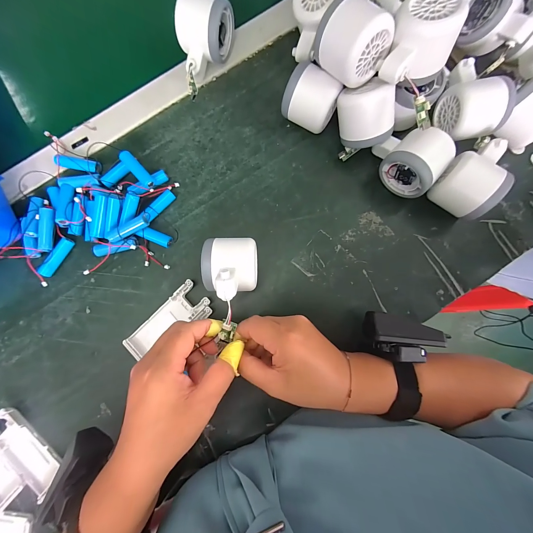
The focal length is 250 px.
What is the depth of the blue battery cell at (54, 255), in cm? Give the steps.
Opposite edges: (70, 239), (42, 276)
Actual span ≈ 5.6 cm
Apparent span = √((70 − 42)² + (276 − 239)²) = 46 px
Depth = focal length × actual span ÷ apparent span = 250 × 5.6 ÷ 46 = 30.4 cm
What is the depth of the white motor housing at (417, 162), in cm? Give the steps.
Opposite edges: (444, 131), (389, 191)
Actual span ≈ 9.3 cm
Apparent span = √((444 − 389)² + (191 − 131)²) = 81 px
Depth = focal length × actual span ÷ apparent span = 250 × 9.3 ÷ 81 = 28.7 cm
